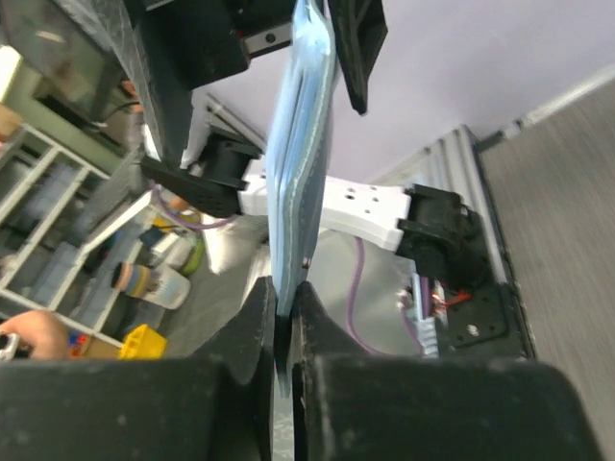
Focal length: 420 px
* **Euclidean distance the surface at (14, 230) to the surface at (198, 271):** 159.5 centimeters
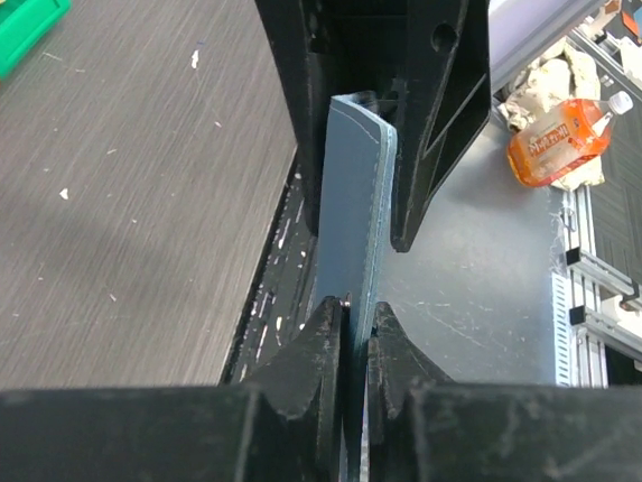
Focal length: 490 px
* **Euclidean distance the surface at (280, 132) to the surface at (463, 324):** 34.3 centimeters
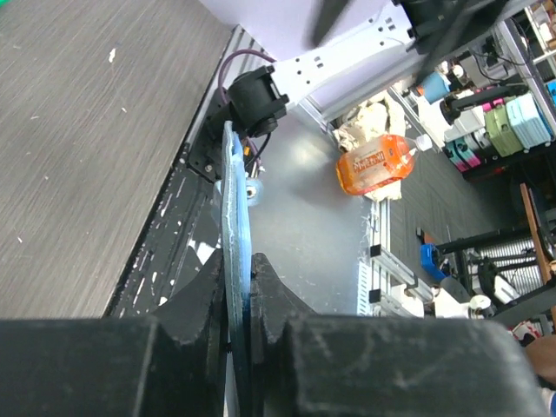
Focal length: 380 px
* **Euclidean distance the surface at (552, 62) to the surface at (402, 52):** 460.1 centimeters
